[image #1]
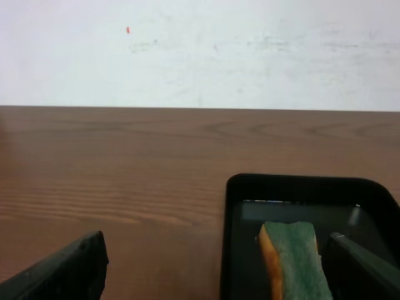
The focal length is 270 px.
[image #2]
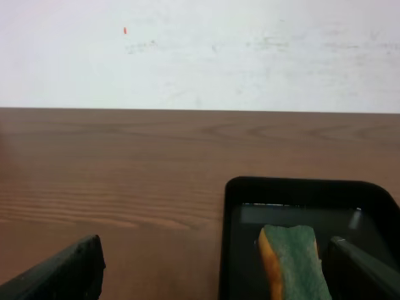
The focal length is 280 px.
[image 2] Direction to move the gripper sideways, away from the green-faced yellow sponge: left.
